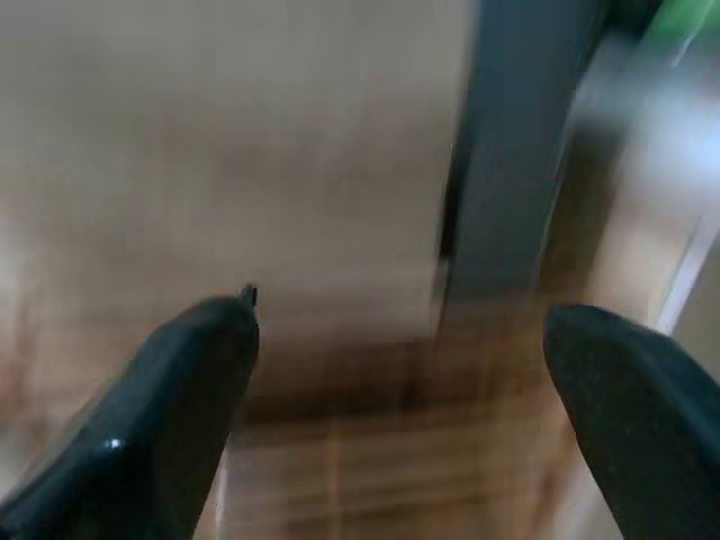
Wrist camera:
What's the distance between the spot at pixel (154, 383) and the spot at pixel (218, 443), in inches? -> Close to 0.9 inches.
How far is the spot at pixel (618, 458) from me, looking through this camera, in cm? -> The camera is 7.5 centimetres from the spot at pixel (618, 458).
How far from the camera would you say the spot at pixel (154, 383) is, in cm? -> Roughly 6.3 centimetres.
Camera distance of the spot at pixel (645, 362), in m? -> The spot at pixel (645, 362) sits about 0.068 metres away.
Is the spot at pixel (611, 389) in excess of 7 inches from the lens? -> no
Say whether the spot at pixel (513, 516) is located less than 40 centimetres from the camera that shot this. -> no
